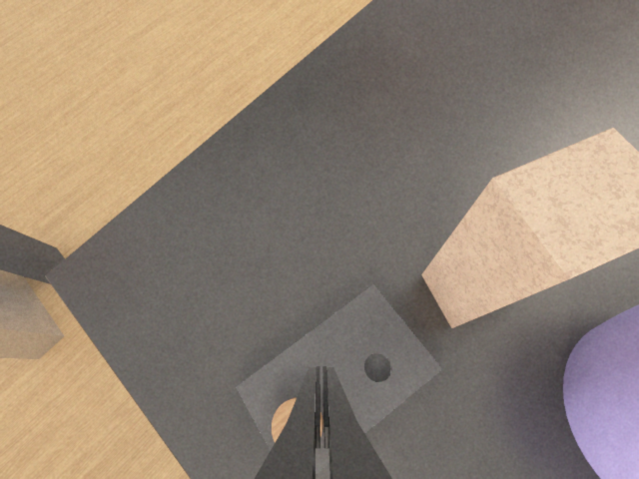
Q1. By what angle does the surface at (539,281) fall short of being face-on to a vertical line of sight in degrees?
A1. approximately 90°

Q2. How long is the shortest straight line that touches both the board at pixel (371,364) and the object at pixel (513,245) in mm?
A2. approximately 38 millimeters

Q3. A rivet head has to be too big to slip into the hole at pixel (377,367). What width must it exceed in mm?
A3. approximately 26 millimeters

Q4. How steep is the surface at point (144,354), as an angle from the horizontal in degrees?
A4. approximately 0°

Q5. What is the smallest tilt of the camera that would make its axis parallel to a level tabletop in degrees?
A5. approximately 67°

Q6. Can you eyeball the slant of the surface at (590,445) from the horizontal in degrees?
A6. approximately 80°

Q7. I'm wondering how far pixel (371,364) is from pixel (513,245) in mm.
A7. approximately 192 millimeters

